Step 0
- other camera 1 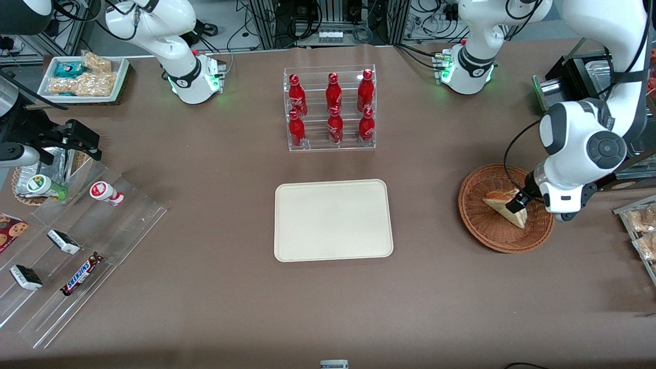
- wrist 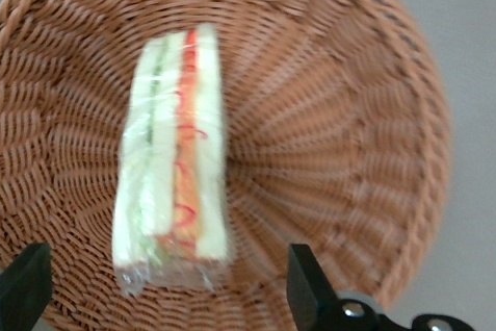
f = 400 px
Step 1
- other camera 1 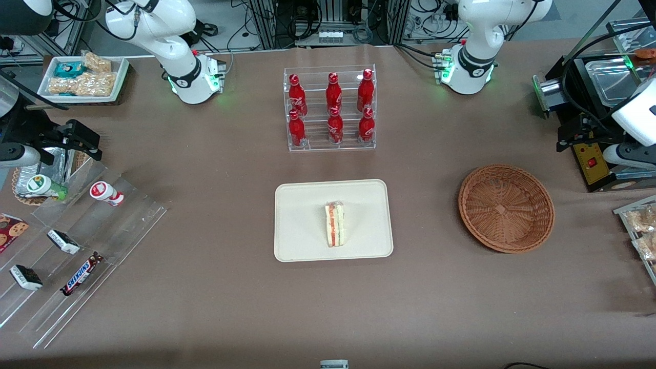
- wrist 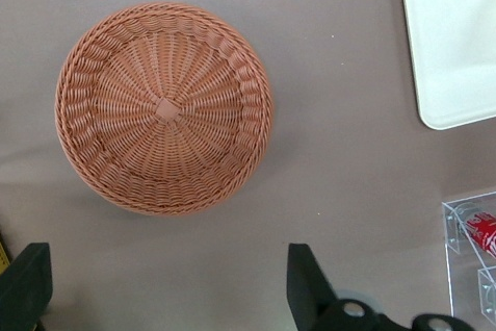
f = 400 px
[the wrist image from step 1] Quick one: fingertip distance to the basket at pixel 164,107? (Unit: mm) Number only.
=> 427
